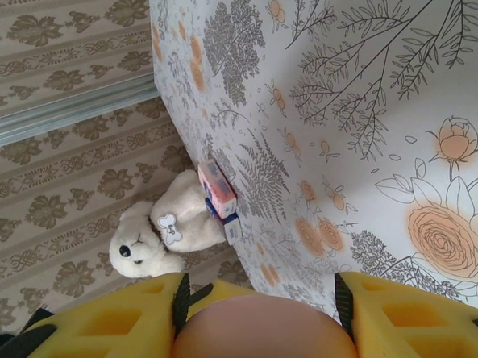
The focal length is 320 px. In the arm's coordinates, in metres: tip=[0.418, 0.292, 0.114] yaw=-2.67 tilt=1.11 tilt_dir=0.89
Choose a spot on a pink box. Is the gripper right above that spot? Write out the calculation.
Pink box: at (222, 197)
Where the gripper would land: (474, 166)
Offset right in the image ~ -0.232 m
Offset up in the image ~ -0.260 m
Image right, in the arm's axes = (cos(yaw), sin(yaw)) = (cos(-2.67), sin(-2.67)) = (-0.891, -0.454)
Image up, in the arm's axes = (-sin(yaw), cos(yaw)) = (0.454, -0.891)
Move = offset right * image right + offset up * image up = -0.232 * (-0.891, -0.454) + (-0.260) * (0.454, -0.891) = (0.089, 0.337) m
Target = tip + move = (0.418, 0.292) + (0.089, 0.337) = (0.507, 0.629) m
Length of the move = sqrt(0.089**2 + 0.337**2) = 0.349 m
Lined up (within 0.02 m)? 0.349 >= 0.02, so no
